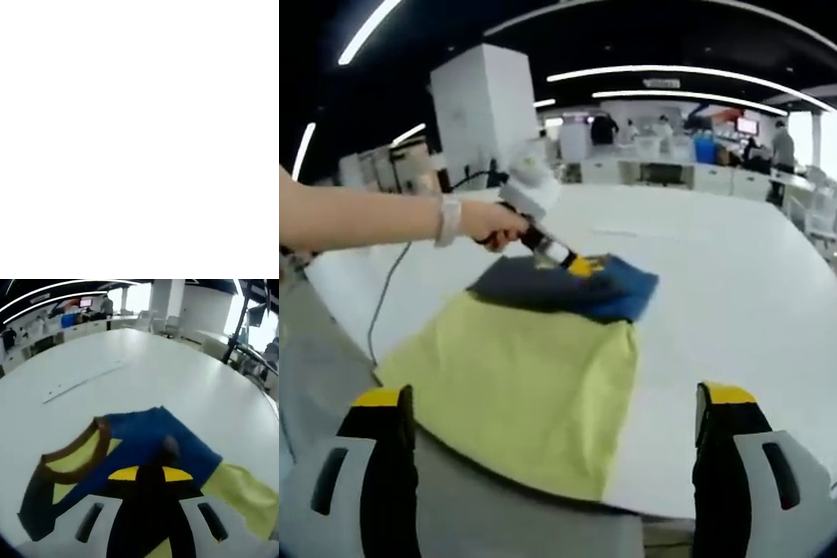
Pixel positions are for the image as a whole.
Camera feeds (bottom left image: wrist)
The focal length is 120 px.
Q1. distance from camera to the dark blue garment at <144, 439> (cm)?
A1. 18.9 cm.

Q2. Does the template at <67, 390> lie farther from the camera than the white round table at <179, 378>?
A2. No.

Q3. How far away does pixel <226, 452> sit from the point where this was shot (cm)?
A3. 17.7 cm.

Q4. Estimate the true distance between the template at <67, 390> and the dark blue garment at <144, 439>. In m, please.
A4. 0.227 m.

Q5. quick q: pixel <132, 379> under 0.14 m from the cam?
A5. No.

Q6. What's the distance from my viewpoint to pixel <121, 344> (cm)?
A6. 50.5 cm.

